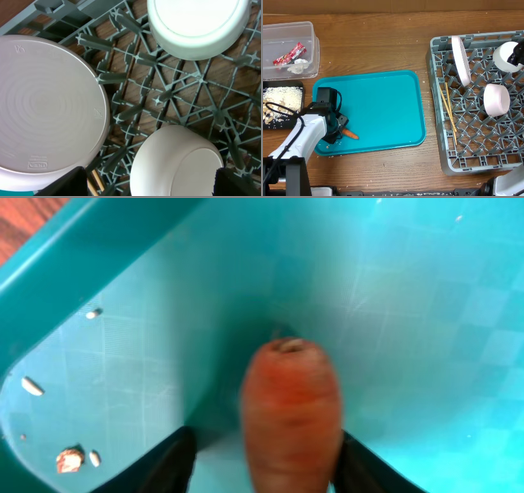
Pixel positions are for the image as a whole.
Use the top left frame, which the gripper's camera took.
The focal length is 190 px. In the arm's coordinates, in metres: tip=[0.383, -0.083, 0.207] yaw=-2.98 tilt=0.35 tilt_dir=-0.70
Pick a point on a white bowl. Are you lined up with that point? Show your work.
White bowl: pixel (176, 170)
Going straight down, the gripper lands at: (182, 108)
Error right in the picture ≈ 0.004 m
Error up in the picture ≈ -0.043 m
Picture right, in the arm's axes = (cos(yaw), sin(yaw)) = (cos(-2.98), sin(-2.98)) = (-0.987, -0.161)
Picture up, in the arm's axes = (-sin(yaw), cos(yaw)) = (0.161, -0.987)
Move = error right · picture right + error up · picture up = 0.004 · (-0.987, -0.161) + (-0.043) · (0.161, -0.987) = (-0.011, 0.042) m
Target = tip + move = (0.383, -0.083) + (-0.011, 0.042) = (0.372, -0.041) m
Length of the move = √((-0.011)² + 0.042²) = 0.043 m
Lined up (within 0.02 m)? 0.043 ≥ 0.02, so no
